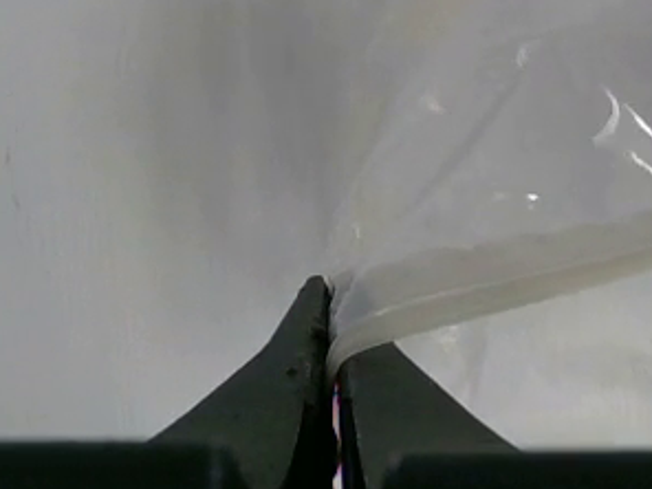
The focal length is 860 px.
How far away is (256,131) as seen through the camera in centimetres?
37.5

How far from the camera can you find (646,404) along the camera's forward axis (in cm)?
40.1

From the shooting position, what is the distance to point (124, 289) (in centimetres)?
37.9

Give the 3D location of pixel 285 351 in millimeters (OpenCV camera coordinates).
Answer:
(-5, 13, 110)

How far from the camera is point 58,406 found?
38.4cm

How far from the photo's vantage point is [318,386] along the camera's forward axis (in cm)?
10.0

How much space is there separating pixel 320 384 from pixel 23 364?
312 millimetres

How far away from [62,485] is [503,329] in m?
0.372

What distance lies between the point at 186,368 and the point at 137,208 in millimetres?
74

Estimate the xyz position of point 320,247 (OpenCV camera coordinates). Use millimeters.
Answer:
(-3, 0, 382)

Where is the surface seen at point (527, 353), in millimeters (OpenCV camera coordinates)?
(92, 49, 395)

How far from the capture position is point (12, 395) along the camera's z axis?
383mm

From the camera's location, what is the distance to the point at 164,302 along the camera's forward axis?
38.1cm

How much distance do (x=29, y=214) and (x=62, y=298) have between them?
0.129 feet

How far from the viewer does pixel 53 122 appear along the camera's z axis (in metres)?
0.371

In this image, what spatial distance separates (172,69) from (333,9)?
75mm

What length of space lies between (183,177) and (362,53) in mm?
96

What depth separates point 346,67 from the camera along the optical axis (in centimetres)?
37.5
